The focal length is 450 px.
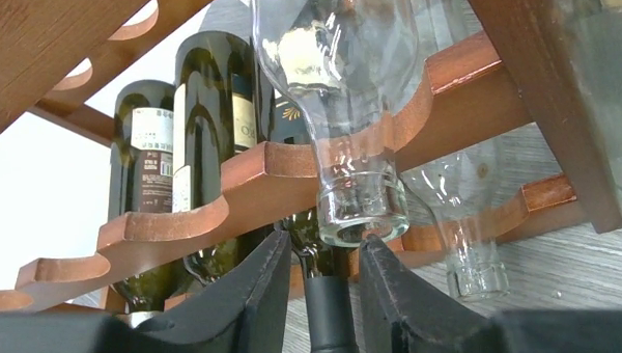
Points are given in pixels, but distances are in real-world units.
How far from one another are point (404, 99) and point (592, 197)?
0.338ft

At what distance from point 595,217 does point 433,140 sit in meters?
0.11

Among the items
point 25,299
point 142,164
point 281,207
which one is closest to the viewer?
point 281,207

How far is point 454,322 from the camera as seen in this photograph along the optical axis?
0.245 feet

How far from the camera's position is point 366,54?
0.15 m

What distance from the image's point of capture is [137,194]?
40.5 centimetres

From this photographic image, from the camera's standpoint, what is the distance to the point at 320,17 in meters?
0.15

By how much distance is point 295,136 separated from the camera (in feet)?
0.94

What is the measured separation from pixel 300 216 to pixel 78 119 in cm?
30.6

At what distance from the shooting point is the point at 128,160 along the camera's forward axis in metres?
0.42

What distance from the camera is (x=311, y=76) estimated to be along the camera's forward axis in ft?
0.48

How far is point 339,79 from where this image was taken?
5.79 inches

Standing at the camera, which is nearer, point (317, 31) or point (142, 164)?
point (317, 31)

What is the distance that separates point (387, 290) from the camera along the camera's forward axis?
3.67 inches

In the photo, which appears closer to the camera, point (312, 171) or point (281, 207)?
point (312, 171)

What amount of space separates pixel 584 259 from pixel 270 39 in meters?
0.19

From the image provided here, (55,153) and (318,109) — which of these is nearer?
(318,109)

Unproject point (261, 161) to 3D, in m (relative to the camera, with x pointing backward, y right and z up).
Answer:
(-0.176, -0.019, 0.006)

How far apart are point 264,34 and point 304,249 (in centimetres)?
16.3

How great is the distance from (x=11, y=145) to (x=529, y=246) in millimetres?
602

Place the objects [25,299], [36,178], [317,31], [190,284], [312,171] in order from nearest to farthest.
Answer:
[317,31] < [312,171] < [25,299] < [190,284] < [36,178]

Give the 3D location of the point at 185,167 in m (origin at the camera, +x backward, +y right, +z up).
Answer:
(-0.349, -0.096, 0.007)

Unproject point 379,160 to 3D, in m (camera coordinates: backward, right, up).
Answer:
(-0.149, 0.023, 0.005)
